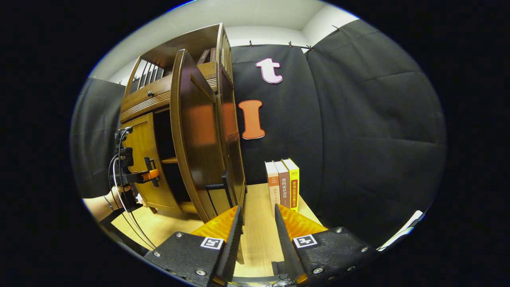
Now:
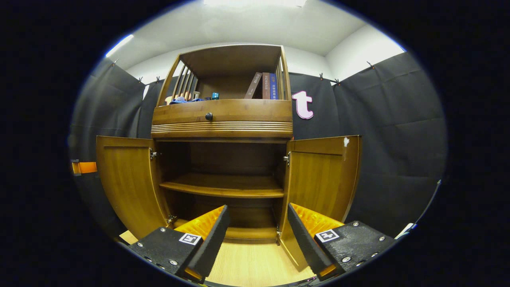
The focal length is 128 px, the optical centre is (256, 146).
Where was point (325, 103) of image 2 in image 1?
[296, 66]
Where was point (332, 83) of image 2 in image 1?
[304, 49]
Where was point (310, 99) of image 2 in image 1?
[277, 65]
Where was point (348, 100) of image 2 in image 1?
[322, 61]
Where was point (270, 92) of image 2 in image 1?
hidden
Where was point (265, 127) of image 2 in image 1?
hidden
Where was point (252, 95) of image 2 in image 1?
hidden
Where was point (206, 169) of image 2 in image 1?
hidden
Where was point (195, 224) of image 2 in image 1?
on the gripper
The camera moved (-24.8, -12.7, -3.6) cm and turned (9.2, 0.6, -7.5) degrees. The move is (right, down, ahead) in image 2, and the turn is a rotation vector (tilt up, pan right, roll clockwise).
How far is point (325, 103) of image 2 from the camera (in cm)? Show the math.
Same point in image 1: (296, 66)
Lens distortion: too large to triangulate
Depth by eye ≈ 110.1 cm
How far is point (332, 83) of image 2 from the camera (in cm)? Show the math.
Same point in image 1: (304, 49)
Lens distortion: too large to triangulate
Depth by eye ≈ 117.3 cm
